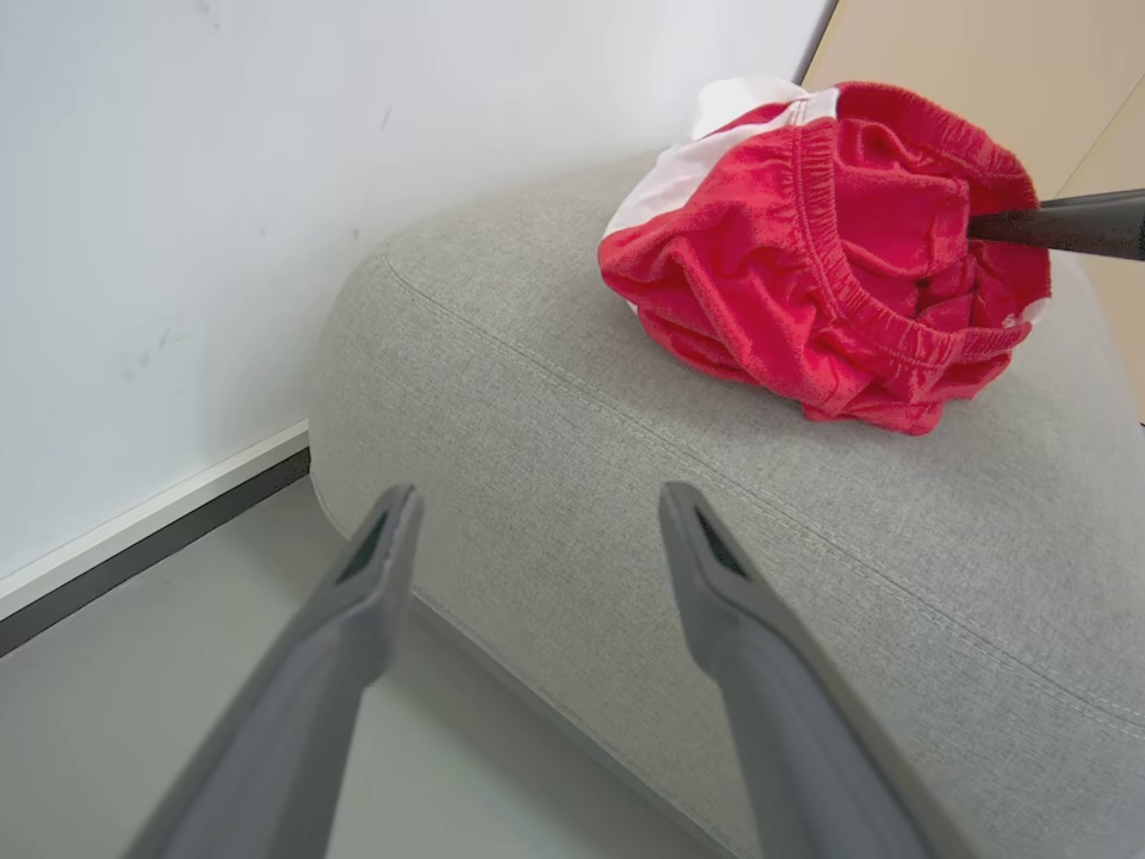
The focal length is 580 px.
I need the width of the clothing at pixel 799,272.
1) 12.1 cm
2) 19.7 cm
2) 19.7 cm
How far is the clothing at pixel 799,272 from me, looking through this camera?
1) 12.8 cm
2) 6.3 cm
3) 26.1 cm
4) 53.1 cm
3) 26.1 cm
